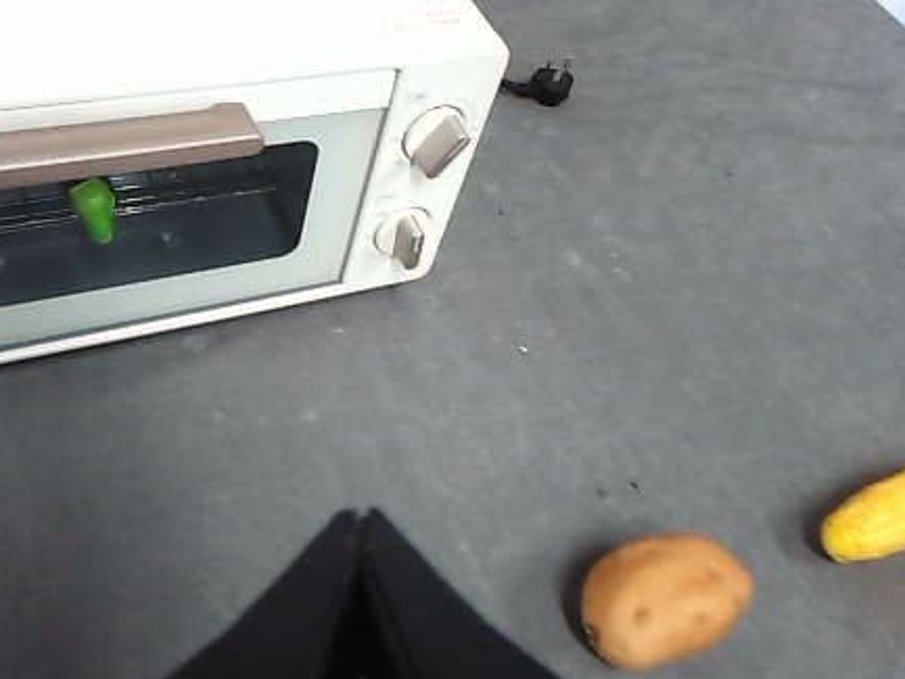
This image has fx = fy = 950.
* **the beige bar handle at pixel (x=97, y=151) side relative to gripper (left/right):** Left
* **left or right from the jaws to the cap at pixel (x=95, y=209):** Left
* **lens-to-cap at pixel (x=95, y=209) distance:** 47.5 cm
